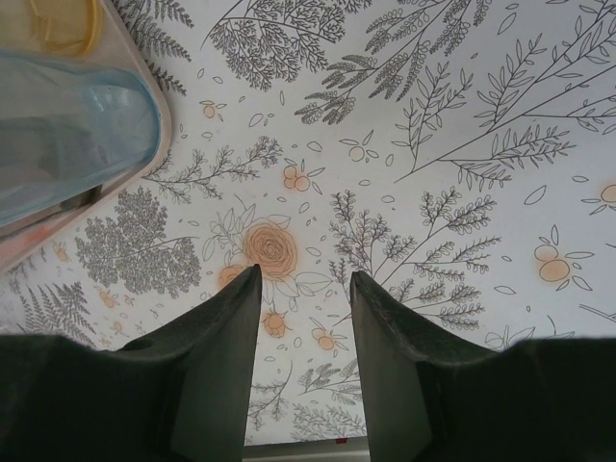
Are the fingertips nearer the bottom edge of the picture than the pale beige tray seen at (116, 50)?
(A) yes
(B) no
A

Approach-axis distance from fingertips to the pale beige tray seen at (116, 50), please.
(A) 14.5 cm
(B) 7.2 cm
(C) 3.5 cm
A

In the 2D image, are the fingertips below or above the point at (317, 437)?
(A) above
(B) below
A

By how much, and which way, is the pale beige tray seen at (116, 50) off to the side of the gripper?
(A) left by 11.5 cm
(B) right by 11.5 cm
A

